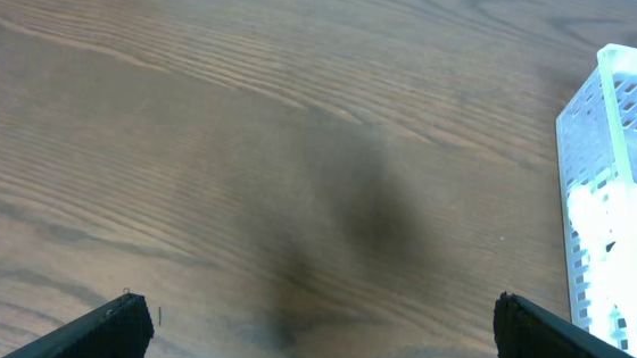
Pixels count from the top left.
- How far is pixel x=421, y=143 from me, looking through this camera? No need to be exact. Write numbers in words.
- three hundred seventy-three millimetres
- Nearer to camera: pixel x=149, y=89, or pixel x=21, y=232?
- pixel x=21, y=232
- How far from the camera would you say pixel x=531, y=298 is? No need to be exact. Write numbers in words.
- three hundred two millimetres
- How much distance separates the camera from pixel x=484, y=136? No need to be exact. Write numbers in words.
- three hundred eighty-two millimetres
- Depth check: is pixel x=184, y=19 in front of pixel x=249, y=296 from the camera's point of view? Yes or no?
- no
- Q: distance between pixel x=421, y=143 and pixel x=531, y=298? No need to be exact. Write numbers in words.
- one hundred sixty-nine millimetres
